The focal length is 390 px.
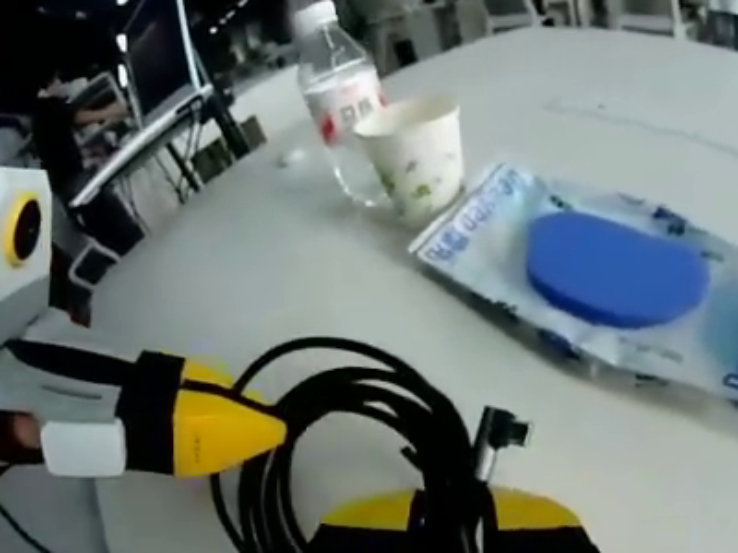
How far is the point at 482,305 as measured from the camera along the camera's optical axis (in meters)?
0.205

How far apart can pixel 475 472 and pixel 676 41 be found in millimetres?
939

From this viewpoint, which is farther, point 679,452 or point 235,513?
point 235,513

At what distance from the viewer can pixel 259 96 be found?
1803 mm

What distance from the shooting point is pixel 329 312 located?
25.0 centimetres

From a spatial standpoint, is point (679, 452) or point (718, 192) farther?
point (718, 192)

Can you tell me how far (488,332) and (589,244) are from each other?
79 millimetres

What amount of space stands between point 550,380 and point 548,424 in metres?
0.022

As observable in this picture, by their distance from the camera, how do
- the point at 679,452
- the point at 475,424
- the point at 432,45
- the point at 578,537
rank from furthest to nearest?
the point at 432,45, the point at 475,424, the point at 679,452, the point at 578,537

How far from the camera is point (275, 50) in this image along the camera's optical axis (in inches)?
166.30

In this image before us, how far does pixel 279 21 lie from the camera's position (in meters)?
4.061

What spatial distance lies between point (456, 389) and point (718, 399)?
12.4 centimetres

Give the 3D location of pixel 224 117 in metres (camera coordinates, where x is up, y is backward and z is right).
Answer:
(0.308, -0.675, -0.290)

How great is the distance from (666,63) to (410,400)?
0.665 meters

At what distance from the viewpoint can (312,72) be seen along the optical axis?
0.860 feet

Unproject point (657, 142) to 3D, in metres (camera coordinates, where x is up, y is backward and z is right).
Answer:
(0.130, -0.264, 0.248)

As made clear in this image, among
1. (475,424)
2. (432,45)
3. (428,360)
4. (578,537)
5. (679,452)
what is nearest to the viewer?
(578,537)

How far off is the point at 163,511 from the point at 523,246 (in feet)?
0.901

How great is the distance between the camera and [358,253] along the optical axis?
285 millimetres

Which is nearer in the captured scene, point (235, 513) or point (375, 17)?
point (235, 513)

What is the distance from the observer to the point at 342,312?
24.5 centimetres

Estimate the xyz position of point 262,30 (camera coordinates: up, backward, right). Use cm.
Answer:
(305.0, -403.7, -146.3)

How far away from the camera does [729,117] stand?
262 millimetres
